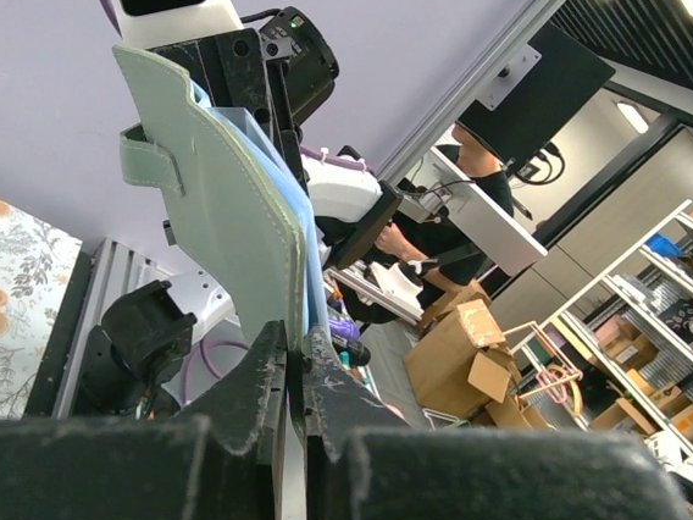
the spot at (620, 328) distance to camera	4.18 m
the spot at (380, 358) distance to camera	3.43 m
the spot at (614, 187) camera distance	4.68 m
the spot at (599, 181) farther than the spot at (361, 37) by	3.98 m
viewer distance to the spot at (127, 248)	0.81 m
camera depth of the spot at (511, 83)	0.91 m
